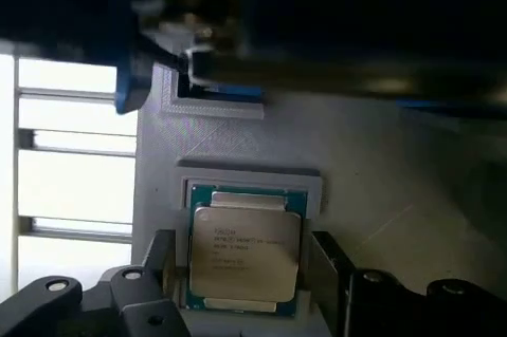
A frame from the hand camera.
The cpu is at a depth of 160mm.
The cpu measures 42mm across.
